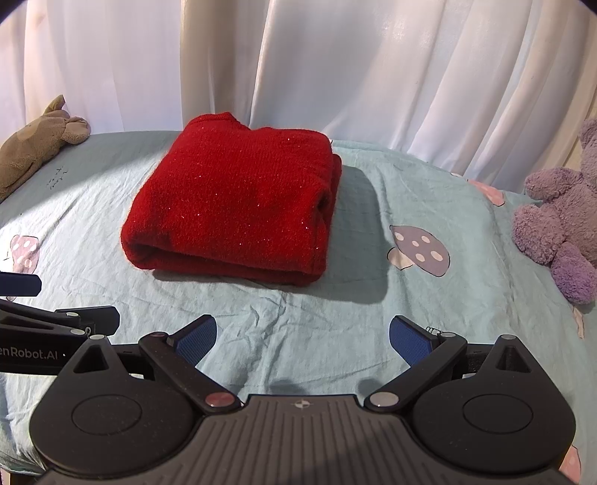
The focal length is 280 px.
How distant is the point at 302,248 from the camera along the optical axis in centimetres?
24.4

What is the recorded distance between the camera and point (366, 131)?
540 mm

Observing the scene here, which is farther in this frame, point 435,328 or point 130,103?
point 130,103

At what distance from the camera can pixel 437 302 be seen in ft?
1.000

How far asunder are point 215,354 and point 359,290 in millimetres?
169

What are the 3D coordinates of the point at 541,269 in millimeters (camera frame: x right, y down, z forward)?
(426, 31, 359)

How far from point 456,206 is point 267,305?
0.360 m

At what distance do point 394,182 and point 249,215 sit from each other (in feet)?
0.970

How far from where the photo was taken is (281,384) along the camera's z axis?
9.18 inches

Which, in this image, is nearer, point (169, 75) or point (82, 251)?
point (82, 251)

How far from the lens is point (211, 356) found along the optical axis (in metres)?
0.239

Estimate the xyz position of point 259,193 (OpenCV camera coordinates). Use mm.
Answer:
(-41, -56, 260)

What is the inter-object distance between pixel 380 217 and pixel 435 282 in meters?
0.122

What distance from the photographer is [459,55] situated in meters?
0.359

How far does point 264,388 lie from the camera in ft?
0.751

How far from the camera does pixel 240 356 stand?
0.785ft

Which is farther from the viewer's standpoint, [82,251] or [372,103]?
[372,103]
